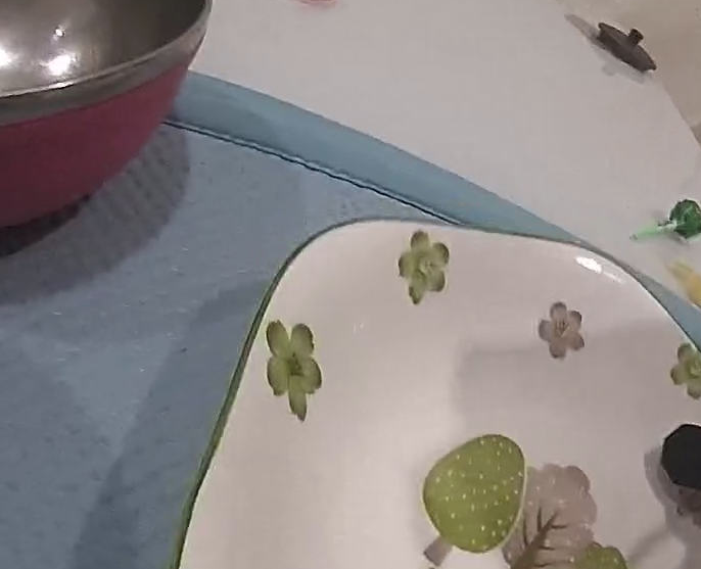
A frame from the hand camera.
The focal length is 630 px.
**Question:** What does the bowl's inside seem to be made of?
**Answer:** Shiny metal, likely stainless steel

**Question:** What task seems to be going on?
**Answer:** It isn't clear, but it may involve moving small items around on a table with dishes.

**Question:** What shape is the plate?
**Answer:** The plate looks square with rounded corners.

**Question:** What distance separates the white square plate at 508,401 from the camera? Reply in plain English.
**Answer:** 17.3 centimetres, roughly.

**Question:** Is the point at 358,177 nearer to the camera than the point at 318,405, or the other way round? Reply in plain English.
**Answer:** The closer one is the point at 318,405.

